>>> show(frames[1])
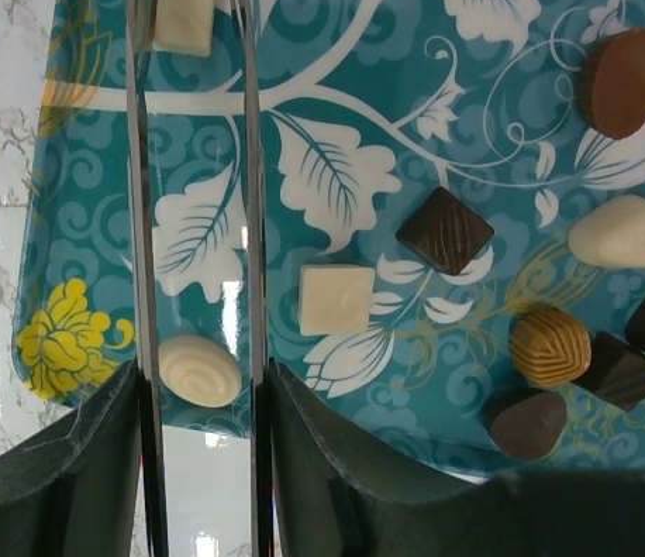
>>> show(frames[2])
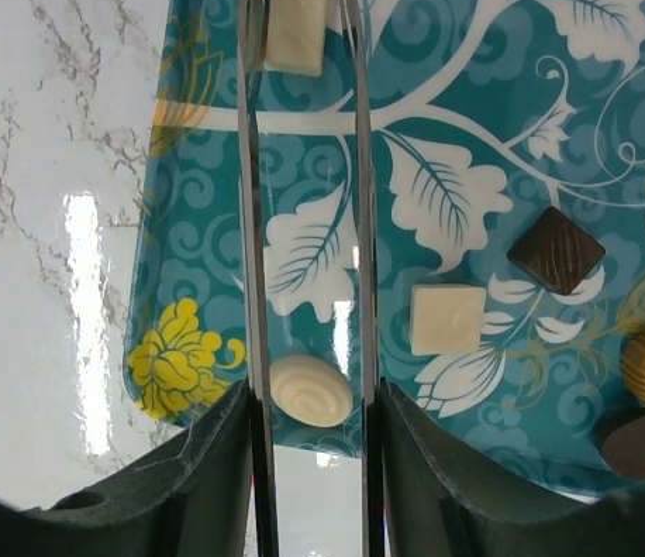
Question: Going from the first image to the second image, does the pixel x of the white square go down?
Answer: no

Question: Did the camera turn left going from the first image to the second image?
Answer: yes

